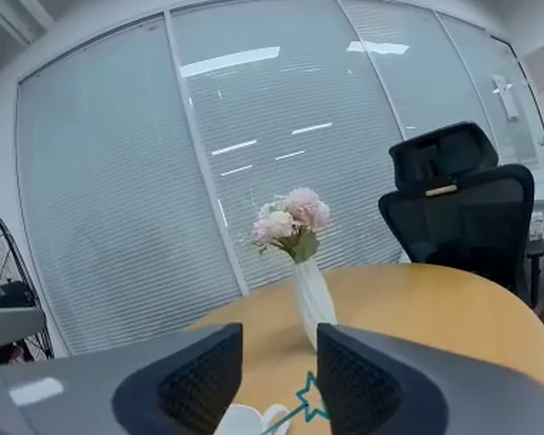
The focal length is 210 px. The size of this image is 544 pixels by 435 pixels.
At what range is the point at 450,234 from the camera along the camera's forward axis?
0.62 m

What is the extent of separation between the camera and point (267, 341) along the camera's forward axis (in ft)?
1.75

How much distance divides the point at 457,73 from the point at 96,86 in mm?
2578

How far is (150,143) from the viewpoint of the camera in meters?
0.93

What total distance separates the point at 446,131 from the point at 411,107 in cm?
91.1

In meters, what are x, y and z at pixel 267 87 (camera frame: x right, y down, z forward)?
(-0.024, -0.665, 1.012)

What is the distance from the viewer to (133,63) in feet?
3.00

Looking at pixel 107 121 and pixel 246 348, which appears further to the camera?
pixel 107 121

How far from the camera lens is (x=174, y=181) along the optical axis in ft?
3.10

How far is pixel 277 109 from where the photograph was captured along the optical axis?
1.01 metres

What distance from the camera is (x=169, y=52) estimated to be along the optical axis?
94.4cm

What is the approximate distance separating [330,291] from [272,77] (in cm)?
105.5

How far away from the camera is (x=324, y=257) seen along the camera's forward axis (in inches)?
40.71

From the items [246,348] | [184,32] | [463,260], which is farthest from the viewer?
[184,32]

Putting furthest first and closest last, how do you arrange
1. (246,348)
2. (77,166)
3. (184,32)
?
1. (184,32)
2. (77,166)
3. (246,348)

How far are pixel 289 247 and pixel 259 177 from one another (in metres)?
0.65

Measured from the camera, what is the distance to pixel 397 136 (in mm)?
1124

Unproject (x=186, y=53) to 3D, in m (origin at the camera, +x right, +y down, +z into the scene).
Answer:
(-0.461, -0.878, 0.954)

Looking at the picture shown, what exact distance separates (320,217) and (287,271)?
2.245ft

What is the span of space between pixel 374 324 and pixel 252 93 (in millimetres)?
1090

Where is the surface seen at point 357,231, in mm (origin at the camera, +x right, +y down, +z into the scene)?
(440, 74, 1064)

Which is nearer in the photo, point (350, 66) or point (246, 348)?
point (246, 348)

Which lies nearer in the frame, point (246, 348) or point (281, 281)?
point (246, 348)
